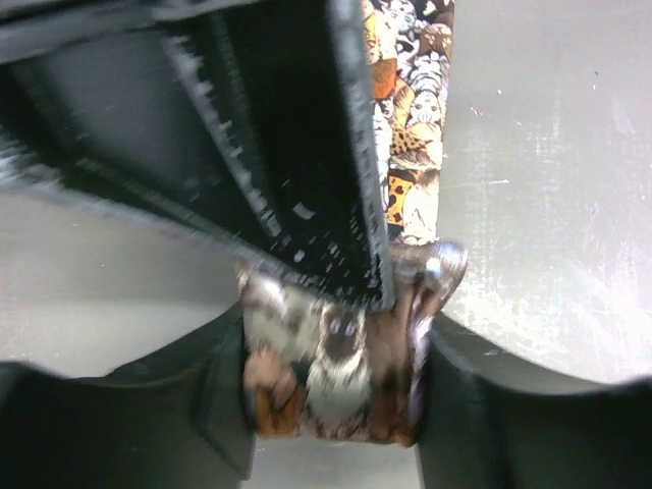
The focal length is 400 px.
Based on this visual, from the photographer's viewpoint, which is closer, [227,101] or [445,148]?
[227,101]

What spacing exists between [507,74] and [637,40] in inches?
1.96

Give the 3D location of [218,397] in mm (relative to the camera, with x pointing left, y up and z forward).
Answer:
(24, -33, 85)

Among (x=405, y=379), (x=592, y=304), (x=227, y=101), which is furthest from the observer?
(x=592, y=304)

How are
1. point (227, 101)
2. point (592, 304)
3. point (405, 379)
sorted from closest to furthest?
point (227, 101) < point (405, 379) < point (592, 304)

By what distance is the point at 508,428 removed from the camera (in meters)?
0.054

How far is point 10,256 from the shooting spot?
159 mm

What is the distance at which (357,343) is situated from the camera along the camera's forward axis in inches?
3.87

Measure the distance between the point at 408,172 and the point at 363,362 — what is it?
0.054 m

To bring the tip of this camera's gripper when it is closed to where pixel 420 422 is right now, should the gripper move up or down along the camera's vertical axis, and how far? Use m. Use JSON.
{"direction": "down", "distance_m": 0.027}

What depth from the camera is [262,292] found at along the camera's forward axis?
10.2 cm

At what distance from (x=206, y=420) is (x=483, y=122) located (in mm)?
137

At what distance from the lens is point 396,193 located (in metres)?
0.112

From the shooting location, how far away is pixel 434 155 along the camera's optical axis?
0.116 metres

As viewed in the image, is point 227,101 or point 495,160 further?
point 495,160

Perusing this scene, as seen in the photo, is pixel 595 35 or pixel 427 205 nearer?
pixel 427 205

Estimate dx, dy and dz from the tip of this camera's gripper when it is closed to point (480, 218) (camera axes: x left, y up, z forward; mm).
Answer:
(-55, 29, 1)

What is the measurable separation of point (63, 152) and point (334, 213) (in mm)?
48

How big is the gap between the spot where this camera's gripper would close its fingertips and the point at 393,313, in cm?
5.3

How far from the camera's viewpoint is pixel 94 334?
156 mm

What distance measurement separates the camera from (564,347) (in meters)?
0.147

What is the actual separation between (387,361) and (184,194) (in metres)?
0.061

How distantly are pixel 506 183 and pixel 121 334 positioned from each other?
0.526ft

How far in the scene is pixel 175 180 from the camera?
71 millimetres

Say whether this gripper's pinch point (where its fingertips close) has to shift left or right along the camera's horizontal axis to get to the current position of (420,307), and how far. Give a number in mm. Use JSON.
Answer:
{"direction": "right", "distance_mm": 21}

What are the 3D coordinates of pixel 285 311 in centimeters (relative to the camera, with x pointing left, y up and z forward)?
(1.2, -1.7, 10.1)

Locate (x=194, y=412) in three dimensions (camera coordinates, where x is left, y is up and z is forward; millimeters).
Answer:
(25, -30, 71)
